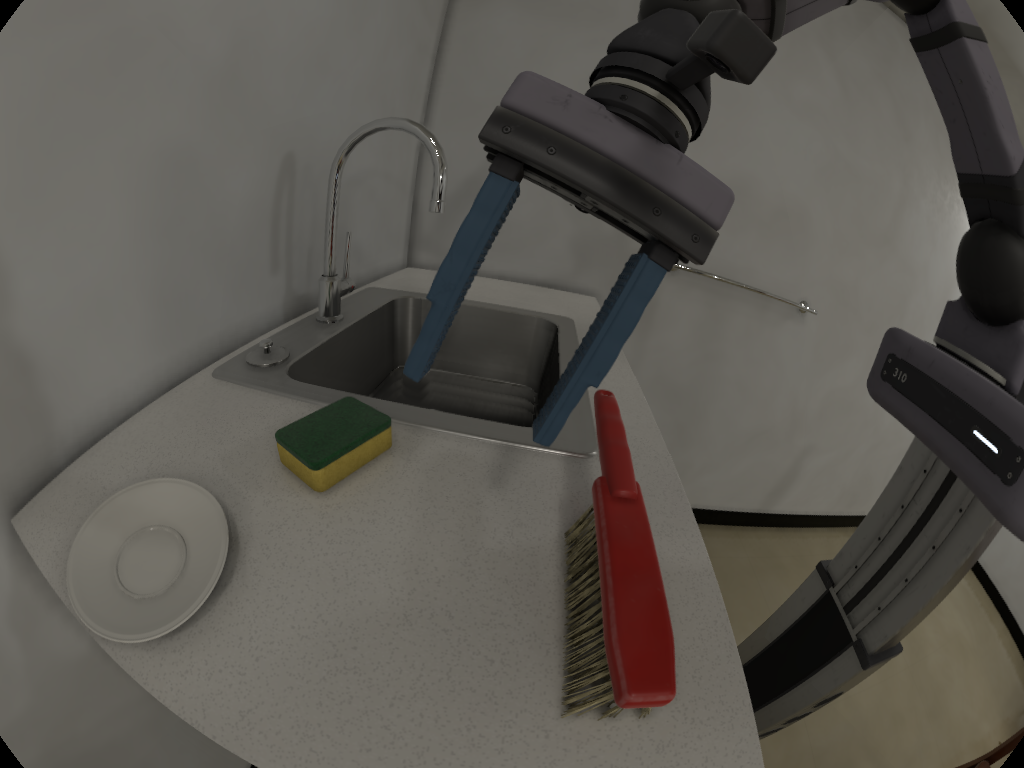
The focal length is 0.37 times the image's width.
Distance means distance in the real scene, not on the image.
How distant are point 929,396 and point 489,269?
3.762ft

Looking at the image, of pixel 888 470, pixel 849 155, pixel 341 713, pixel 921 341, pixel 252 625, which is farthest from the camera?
pixel 888 470

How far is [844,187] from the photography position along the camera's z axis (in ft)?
2.80

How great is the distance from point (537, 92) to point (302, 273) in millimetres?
637

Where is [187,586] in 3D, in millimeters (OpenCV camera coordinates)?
(-204, 128, 148)

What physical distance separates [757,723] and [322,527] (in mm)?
801

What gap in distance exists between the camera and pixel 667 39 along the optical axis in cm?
12.2

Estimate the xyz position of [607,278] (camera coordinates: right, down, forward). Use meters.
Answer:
(0.306, -0.338, 1.141)

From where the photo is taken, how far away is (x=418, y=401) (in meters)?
0.75

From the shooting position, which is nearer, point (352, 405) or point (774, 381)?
point (352, 405)

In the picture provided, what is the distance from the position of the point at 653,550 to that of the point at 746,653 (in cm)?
66.9

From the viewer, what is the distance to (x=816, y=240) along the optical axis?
3.173 ft

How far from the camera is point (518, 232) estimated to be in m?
1.11

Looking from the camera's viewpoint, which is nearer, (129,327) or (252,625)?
(252,625)

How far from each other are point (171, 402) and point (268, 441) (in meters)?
0.18

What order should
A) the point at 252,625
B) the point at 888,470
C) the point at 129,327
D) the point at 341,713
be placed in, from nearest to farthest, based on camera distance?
the point at 341,713
the point at 252,625
the point at 129,327
the point at 888,470

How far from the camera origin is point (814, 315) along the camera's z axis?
1084 mm

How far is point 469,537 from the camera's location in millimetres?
261

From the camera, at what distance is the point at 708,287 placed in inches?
43.64

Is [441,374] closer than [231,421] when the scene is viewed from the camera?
No

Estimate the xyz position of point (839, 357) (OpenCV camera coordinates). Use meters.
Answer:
(1.358, -0.110, 1.132)

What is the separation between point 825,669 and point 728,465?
3.876 ft

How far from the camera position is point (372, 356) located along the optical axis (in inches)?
28.77
